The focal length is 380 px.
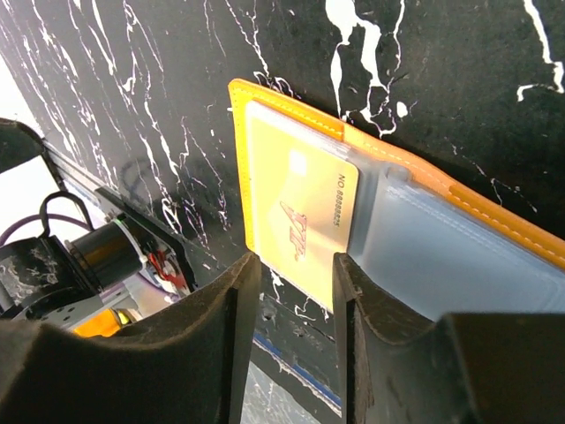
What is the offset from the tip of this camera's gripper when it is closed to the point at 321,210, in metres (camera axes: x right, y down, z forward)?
(0.011, -0.020, 0.004)

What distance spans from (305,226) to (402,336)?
0.340 ft

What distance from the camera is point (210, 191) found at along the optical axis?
248 mm

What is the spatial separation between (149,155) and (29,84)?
294 mm

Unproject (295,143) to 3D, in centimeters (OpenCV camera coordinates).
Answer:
(0.5, -2.6, 14.5)

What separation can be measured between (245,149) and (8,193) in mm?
598

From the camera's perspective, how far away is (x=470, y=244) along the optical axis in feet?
0.35

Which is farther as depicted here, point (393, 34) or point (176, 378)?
point (393, 34)

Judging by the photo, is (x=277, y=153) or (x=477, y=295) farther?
(x=277, y=153)

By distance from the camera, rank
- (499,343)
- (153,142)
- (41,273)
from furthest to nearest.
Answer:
(41,273) > (153,142) > (499,343)

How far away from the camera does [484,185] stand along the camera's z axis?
106 mm

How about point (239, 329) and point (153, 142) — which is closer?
point (239, 329)

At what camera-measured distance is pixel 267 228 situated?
7.59 inches

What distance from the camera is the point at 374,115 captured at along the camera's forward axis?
4.90 inches

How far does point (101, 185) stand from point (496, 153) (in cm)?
46.2

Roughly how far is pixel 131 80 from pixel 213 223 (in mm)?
106

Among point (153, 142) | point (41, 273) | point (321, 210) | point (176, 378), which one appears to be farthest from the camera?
point (41, 273)

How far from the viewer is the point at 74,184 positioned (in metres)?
0.60

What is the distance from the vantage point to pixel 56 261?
1.206 ft

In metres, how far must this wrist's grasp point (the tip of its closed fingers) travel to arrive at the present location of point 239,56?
0.09

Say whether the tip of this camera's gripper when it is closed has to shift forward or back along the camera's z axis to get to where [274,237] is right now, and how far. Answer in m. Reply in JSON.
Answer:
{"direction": "forward", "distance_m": 0.042}

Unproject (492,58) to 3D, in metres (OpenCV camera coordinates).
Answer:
(0.051, -0.038, 0.090)

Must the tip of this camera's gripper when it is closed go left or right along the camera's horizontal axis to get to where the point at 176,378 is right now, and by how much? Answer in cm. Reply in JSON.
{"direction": "left", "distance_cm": 2.1}

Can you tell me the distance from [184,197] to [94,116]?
0.14 m

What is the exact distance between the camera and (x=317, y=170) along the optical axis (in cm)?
14.3

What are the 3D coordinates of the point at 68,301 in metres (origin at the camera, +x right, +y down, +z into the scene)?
(-0.193, 0.081, 0.361)

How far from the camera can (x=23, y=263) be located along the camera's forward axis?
1.168ft
